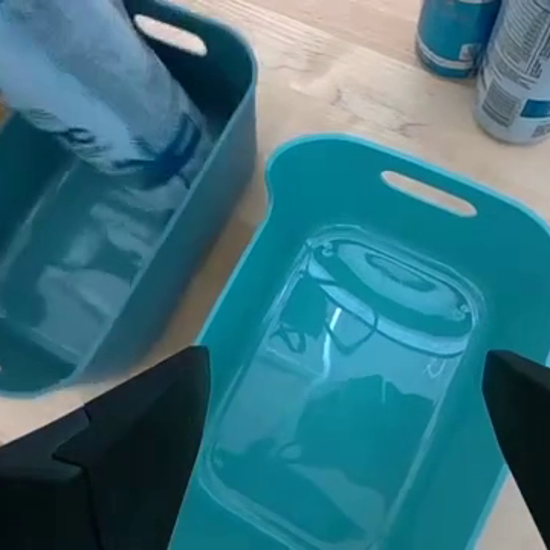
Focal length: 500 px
Relative move from jaws to the blue-marked can at (456, 23)? In millimetres, please.
It needs 72 millimeters right, 91 millimeters up and 202 millimeters forward.

Current distance from fingertips to the teal tray at (387, 284)? In millimetres, please.
Distance is 179 millimeters.

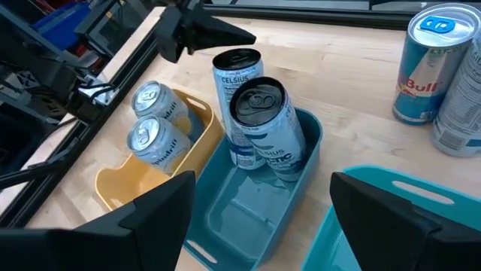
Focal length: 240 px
Relative move from jaws to the teal tray at (246, 202)? In millimetres, please.
It needs 4 millimeters left, 154 millimeters down and 198 millimeters forward.

Current distance from fingertips to the blue-marked can at (237, 63)? In millimetres, please.
Distance is 180 millimeters.

